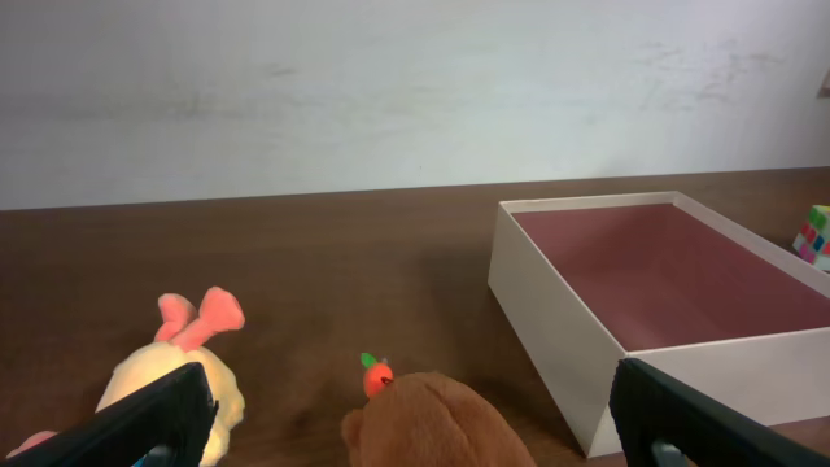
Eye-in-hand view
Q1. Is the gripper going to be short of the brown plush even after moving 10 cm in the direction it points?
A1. no

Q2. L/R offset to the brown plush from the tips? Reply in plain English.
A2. For the brown plush: 0.6 cm right.

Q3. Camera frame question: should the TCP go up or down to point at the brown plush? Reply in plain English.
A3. Down, in the camera frame.

